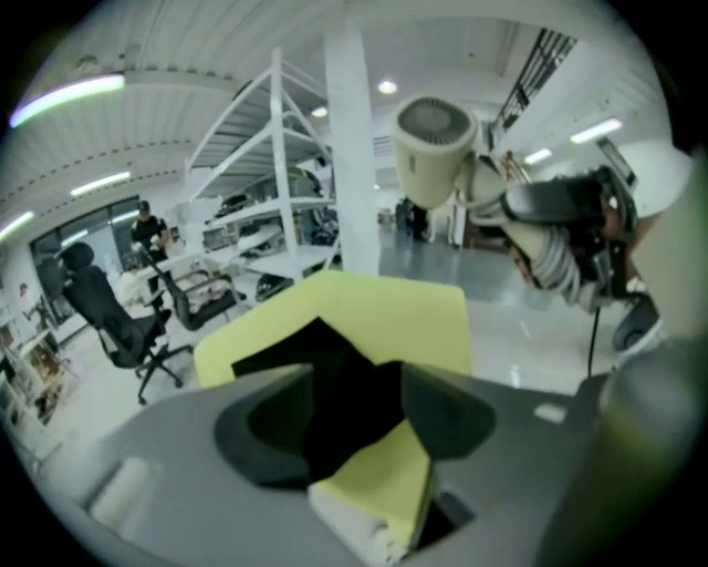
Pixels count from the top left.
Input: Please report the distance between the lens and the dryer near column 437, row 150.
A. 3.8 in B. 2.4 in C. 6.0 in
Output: A. 3.8 in
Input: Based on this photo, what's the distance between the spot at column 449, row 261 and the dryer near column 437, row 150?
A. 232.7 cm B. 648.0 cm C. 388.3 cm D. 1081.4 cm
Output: A. 232.7 cm
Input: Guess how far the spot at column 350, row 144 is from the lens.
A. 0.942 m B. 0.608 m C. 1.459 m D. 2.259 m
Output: A. 0.942 m
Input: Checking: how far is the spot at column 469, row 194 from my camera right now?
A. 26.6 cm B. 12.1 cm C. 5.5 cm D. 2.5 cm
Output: B. 12.1 cm
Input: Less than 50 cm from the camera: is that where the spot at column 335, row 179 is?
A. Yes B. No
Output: B. No
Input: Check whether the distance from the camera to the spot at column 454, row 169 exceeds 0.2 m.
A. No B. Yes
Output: A. No
